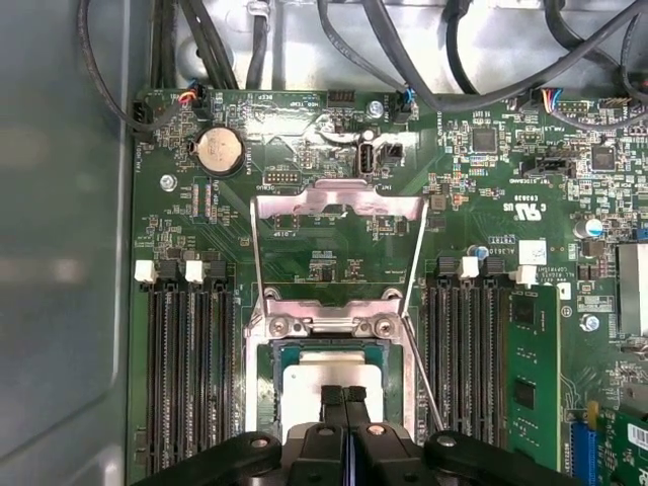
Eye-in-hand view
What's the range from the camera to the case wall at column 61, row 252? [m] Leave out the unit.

0.134

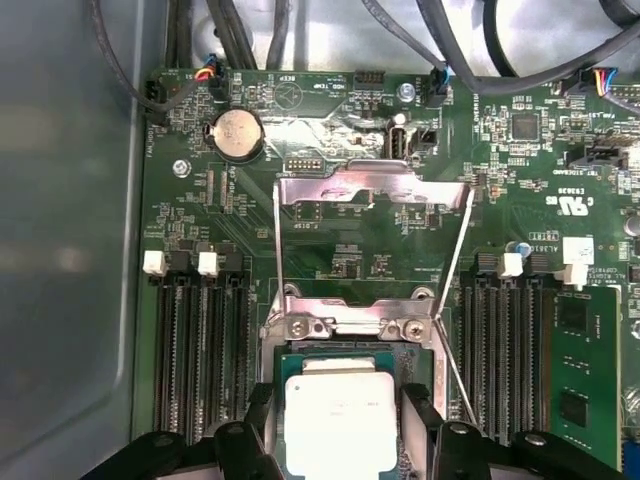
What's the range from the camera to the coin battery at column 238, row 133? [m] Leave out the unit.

0.163

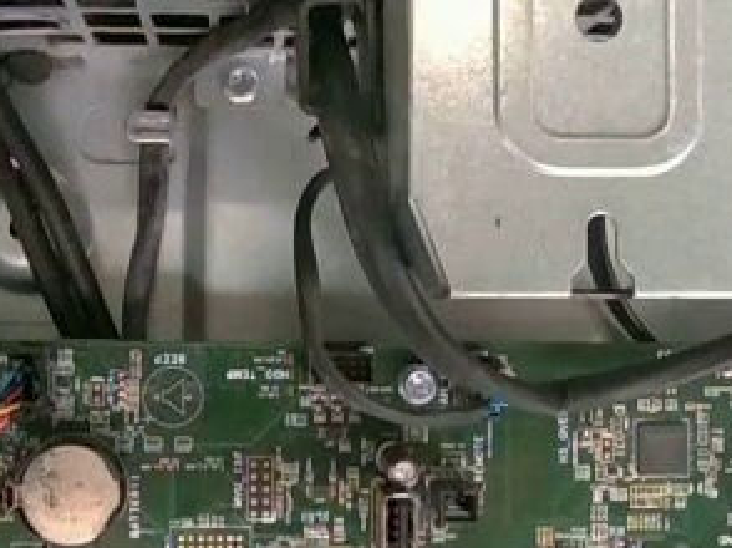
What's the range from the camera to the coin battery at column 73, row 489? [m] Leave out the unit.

0.191

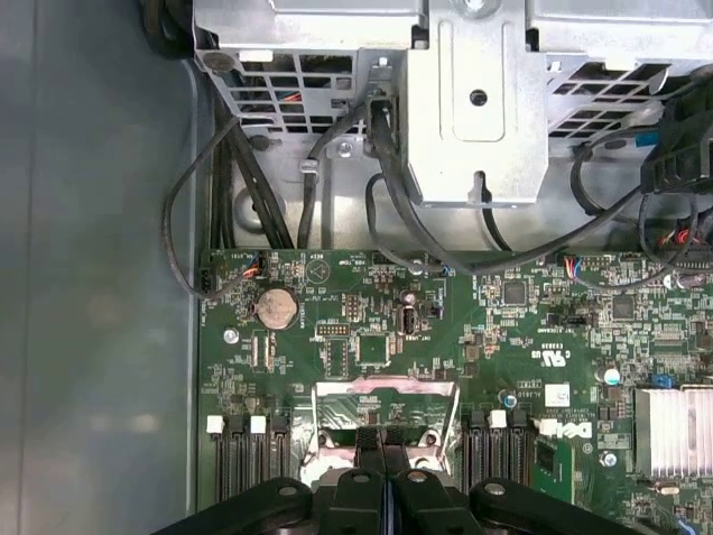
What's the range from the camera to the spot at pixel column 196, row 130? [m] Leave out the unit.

0.222

